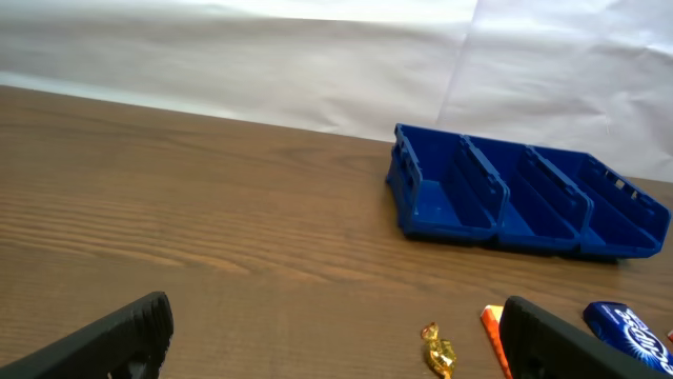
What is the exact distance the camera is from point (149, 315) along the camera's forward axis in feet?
0.297

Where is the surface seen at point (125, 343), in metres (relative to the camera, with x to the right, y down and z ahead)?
(-0.049, 0.037, 0.081)

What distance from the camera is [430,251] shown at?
38.8 cm

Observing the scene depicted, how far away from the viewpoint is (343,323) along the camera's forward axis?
0.290 metres

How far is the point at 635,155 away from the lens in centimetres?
60.7

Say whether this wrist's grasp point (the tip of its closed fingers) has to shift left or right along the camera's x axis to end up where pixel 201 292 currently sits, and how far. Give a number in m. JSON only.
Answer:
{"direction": "left", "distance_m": 0.110}

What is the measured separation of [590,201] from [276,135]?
44.2cm

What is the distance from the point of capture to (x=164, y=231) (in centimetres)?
34.8

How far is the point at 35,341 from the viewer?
236 millimetres

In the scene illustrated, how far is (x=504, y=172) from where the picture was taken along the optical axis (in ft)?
1.601

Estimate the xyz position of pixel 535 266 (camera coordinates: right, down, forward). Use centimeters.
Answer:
(24.1, 8.9, 39.4)

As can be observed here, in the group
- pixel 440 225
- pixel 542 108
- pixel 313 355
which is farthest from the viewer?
pixel 542 108

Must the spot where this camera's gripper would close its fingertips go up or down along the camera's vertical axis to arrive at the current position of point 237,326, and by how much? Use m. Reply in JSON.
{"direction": "down", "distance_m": 0.073}

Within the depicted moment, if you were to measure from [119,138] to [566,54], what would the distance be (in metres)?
0.681

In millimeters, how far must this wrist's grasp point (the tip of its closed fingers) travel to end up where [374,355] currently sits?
201

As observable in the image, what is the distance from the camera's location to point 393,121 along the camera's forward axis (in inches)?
22.93

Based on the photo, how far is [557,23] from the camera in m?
0.497

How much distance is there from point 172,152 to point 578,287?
21.06 inches

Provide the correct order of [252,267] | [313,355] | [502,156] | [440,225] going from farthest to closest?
[502,156]
[440,225]
[252,267]
[313,355]

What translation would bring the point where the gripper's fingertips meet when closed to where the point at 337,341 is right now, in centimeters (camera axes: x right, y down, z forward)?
(0.6, 8.6, 17.8)

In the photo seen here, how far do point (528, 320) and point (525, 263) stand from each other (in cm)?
37.0

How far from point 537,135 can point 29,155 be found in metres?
0.756

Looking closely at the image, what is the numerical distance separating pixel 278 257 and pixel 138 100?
0.423m

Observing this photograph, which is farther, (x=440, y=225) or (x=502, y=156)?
(x=502, y=156)

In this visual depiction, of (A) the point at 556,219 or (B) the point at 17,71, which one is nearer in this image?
(A) the point at 556,219

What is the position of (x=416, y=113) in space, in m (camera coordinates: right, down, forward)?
(0.148, -0.130, 0.573)

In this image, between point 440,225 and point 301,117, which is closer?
point 440,225
